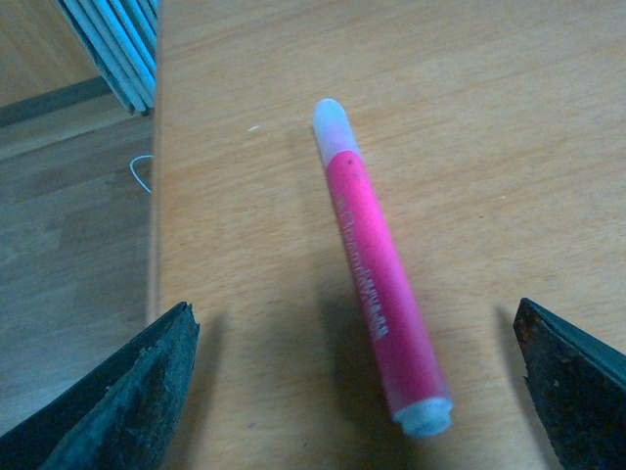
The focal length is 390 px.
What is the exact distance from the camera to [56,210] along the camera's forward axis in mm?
978

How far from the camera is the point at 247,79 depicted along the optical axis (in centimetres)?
22.6

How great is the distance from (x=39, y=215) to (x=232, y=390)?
1089 mm

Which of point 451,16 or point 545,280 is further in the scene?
point 451,16

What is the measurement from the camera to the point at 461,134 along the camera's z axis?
164 mm

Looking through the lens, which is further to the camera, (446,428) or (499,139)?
(499,139)

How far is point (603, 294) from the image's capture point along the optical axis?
0.117 m

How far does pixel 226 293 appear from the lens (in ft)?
0.466

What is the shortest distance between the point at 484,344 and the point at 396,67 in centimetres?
14.8

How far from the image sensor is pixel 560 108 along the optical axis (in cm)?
16.2

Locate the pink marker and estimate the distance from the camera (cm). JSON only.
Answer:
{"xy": [378, 279], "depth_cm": 11.6}

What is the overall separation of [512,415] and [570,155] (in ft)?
0.333

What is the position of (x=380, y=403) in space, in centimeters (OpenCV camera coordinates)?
(1.9, 4.7, 11.1)

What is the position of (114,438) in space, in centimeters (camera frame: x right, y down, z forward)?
(-3.5, 3.5, 6.8)

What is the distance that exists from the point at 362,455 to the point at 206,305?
7.1cm

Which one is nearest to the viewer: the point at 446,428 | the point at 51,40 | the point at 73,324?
the point at 446,428

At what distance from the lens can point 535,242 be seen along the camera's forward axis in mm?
130

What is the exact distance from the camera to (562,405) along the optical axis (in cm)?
8.0
